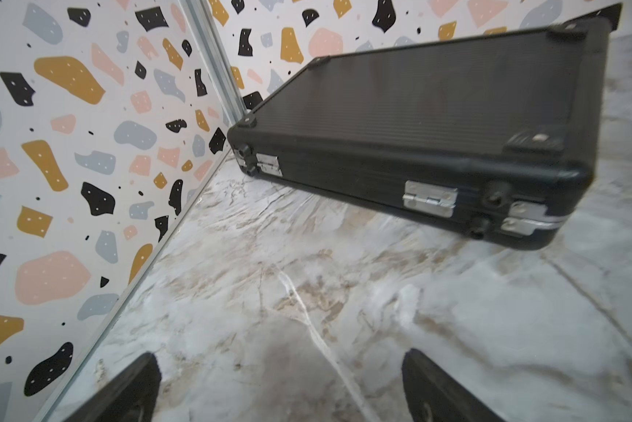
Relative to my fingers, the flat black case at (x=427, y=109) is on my right.
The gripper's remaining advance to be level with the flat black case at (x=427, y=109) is 0.15 metres.
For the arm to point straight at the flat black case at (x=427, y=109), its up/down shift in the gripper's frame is 0.08 metres up.
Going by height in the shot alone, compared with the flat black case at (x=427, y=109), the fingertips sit lower.
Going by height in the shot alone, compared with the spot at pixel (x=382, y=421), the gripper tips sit higher.
